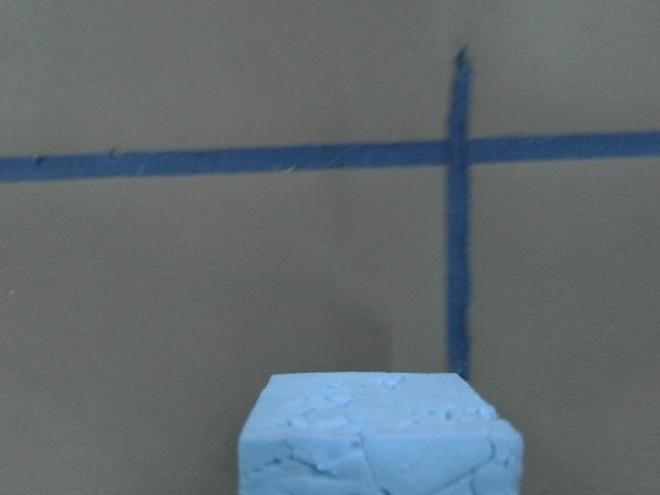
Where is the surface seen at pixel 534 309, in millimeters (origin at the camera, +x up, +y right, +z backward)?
(-23, 80, -187)

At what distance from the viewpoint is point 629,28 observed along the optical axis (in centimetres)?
19.1

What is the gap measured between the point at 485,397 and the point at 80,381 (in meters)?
0.157

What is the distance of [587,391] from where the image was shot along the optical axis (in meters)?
0.187

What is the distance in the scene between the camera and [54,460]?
7.31 inches

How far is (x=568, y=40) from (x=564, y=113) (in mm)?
30

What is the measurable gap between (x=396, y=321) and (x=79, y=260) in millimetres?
126

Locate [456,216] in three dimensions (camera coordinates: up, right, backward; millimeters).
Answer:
(13, 49, -188)

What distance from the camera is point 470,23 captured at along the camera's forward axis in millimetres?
191

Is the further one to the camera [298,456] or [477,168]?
[477,168]

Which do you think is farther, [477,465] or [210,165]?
[210,165]

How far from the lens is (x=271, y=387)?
0.148 m

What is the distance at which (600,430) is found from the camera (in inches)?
7.33

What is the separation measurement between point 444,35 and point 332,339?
0.129m

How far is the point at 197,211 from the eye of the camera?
18.9cm

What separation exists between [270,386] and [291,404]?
0.021 meters

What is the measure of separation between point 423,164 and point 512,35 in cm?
6.3

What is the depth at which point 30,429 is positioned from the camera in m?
0.186

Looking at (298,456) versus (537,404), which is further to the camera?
(537,404)

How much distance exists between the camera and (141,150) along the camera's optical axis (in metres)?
0.190

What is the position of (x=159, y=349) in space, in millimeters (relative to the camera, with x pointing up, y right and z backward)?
(-38, -67, -187)
